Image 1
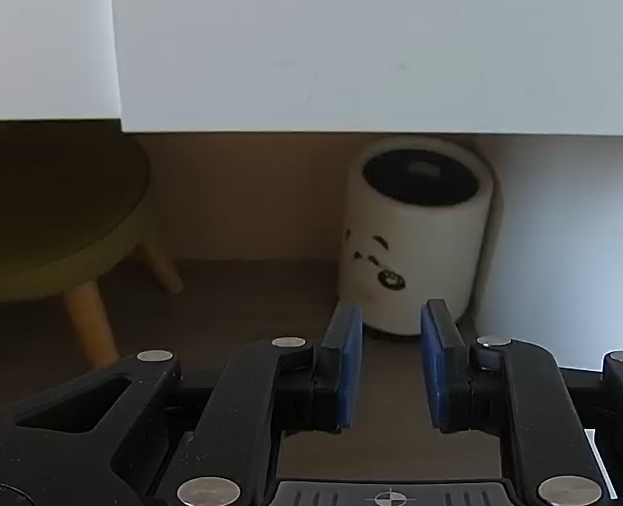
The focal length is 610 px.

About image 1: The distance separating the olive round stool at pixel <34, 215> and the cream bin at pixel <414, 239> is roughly 0.552 m.
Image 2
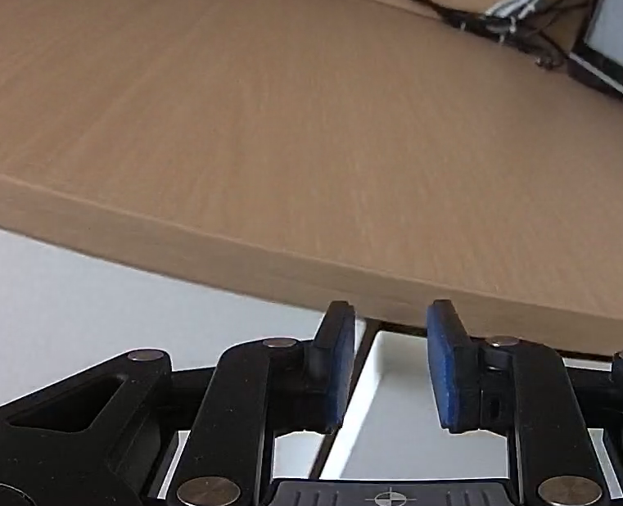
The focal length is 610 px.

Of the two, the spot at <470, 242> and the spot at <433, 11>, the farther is the spot at <433, 11>.
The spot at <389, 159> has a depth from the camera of 0.257 m.
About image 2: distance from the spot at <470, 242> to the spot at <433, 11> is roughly 0.508 m
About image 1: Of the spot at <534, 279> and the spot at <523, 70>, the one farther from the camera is the spot at <534, 279>.
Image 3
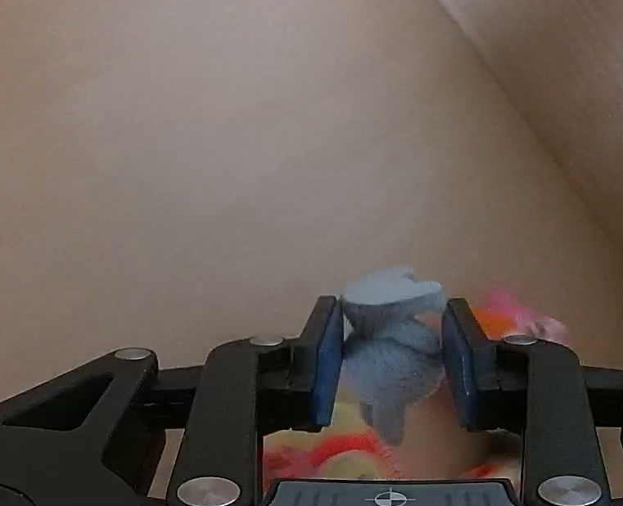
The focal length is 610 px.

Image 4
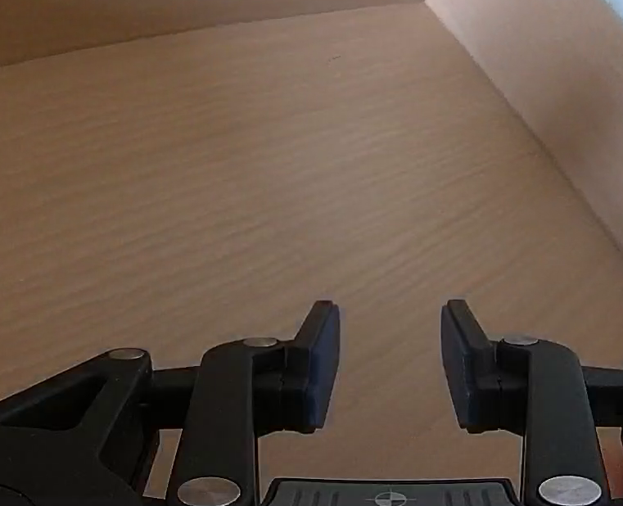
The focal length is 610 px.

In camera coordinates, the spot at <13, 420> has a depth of 0.080 m.
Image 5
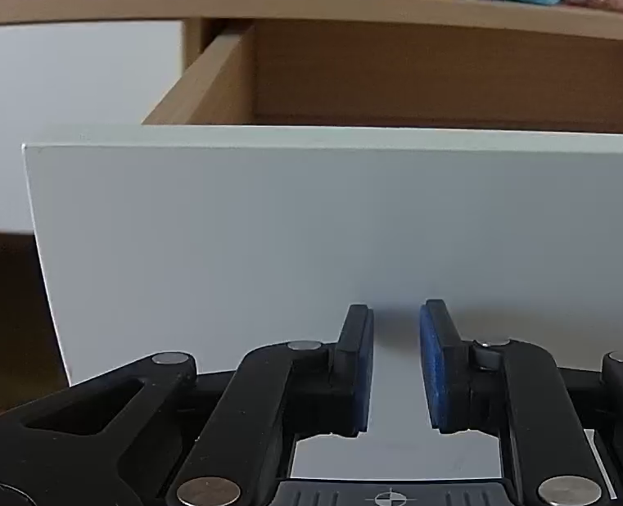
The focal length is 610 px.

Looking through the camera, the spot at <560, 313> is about 0.149 m away.
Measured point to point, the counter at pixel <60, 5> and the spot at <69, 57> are 0.037 m apart.
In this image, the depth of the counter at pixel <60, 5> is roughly 0.374 m.
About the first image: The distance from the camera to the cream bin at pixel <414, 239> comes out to 0.913 m.
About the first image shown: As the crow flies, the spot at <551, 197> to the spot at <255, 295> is 0.595 m.
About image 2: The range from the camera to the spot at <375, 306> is 0.183 m.
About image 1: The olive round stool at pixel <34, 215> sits 0.782 m from the camera.
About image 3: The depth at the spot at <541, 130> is 0.330 m.
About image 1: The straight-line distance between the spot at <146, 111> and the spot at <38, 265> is 0.408 m.
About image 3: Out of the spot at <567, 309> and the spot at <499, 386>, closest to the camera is the spot at <499, 386>.
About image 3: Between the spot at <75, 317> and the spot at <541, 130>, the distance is 0.267 m.
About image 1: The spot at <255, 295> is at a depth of 1.155 m.
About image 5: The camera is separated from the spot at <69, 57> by 0.390 m.
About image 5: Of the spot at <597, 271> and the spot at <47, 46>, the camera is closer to the spot at <597, 271>.
